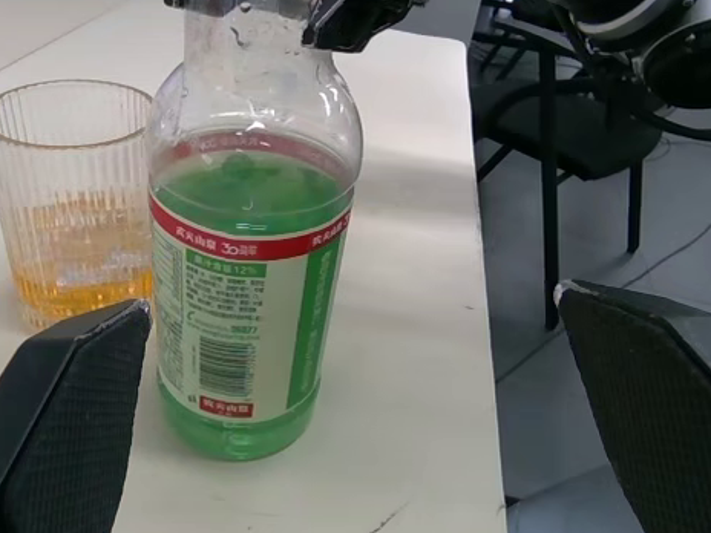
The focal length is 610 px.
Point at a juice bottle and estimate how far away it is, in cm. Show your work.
Location: (229, 340)
Edges: (150, 173), (357, 173)
Size in pixels = 357 - 150 = 207 px
True size ≈ 6.0 cm
Depth = focal length * true size / size in pixels = 610 * 6.0 / 207 = 17.7 cm
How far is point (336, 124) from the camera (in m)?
0.171
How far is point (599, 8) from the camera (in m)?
0.286
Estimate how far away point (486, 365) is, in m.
0.278
